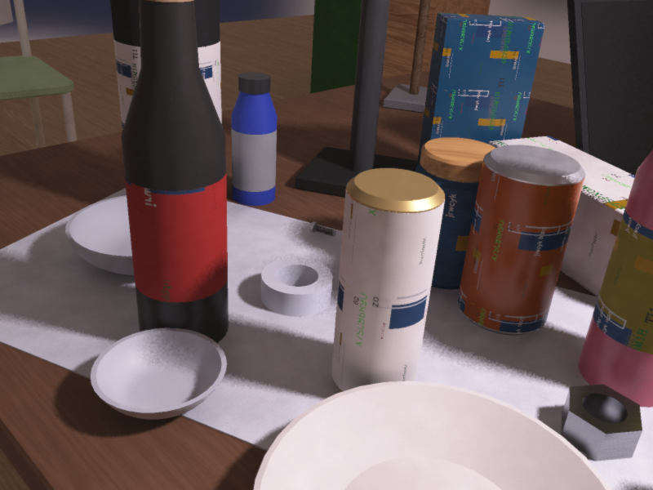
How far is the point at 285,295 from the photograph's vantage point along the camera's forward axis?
0.453 meters

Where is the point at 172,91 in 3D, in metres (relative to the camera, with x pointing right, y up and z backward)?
(-0.083, 0.083, -0.347)

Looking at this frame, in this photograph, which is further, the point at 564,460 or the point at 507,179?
the point at 507,179

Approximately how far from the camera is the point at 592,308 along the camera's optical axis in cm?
49.5

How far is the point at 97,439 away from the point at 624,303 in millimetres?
311

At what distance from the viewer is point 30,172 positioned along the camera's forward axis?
2.187 ft

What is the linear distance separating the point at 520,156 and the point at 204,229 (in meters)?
0.214

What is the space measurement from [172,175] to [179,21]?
8.2 centimetres

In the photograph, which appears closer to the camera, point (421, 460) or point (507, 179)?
point (421, 460)

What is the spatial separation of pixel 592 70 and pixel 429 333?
33.3cm

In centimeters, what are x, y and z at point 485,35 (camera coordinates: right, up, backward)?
(14.4, 19.0, -58.1)

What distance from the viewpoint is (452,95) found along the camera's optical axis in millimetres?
604

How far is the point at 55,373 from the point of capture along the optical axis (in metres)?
0.394

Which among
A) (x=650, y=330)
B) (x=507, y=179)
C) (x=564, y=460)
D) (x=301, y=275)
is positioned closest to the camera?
(x=564, y=460)

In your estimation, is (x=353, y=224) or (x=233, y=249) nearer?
(x=353, y=224)

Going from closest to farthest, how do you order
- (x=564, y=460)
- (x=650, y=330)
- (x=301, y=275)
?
(x=564, y=460) < (x=650, y=330) < (x=301, y=275)

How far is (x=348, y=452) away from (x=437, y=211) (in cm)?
13.5

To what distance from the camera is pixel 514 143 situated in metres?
0.606

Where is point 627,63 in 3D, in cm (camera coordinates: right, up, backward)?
(29.9, 18.1, -63.6)

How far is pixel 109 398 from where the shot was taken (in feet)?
1.132

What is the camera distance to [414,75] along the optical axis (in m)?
0.971

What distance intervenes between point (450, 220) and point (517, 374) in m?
0.122

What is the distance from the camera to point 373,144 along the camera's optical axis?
2.204ft
